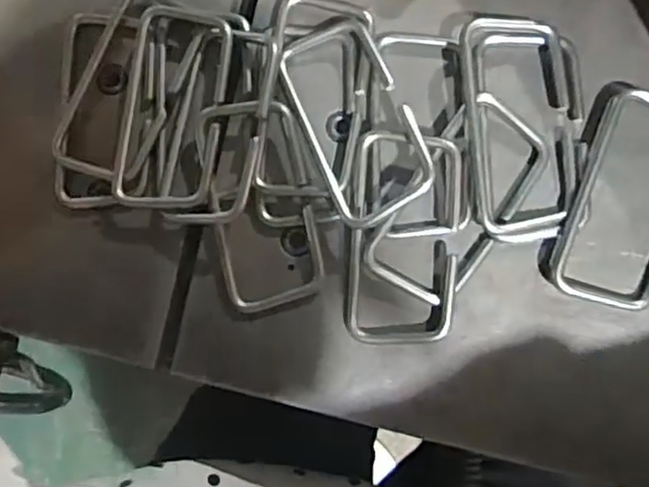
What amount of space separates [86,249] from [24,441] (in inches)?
39.77

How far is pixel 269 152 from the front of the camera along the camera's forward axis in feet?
1.154

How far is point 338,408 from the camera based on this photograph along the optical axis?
0.339 m

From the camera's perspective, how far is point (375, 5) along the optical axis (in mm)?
356

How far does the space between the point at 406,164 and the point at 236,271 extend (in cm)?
10.4

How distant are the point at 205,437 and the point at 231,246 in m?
0.359

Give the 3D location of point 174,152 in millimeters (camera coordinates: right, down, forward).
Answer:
(-79, -48, 348)

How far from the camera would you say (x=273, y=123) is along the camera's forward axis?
348mm

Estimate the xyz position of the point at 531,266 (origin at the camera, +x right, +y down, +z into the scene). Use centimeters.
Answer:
(10.2, 1.1, 34.1)

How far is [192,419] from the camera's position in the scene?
649 millimetres

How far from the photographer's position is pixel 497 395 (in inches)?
13.43

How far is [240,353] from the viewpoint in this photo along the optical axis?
345 mm

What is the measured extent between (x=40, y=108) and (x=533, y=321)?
0.910ft

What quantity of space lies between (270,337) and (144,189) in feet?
0.338

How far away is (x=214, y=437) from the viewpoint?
65.0cm

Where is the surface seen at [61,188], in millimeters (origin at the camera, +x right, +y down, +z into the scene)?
(-141, -30, 350)

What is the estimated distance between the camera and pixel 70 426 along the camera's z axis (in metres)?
1.207

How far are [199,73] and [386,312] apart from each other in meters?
0.160
